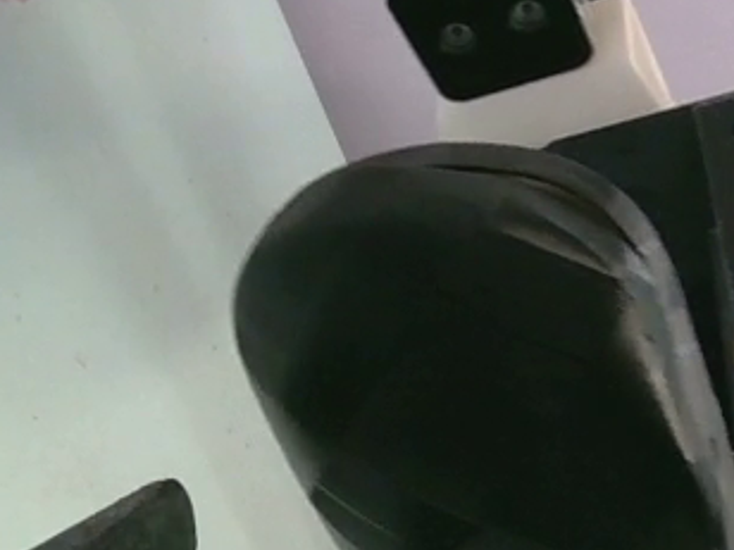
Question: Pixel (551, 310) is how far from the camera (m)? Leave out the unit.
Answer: 0.118

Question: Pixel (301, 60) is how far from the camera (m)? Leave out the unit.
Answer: 0.773

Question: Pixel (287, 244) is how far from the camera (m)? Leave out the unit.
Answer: 0.128

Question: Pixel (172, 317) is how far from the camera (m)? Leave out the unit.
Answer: 0.502

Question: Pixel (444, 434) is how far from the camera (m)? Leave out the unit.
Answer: 0.129

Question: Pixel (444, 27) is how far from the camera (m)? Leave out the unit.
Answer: 0.249

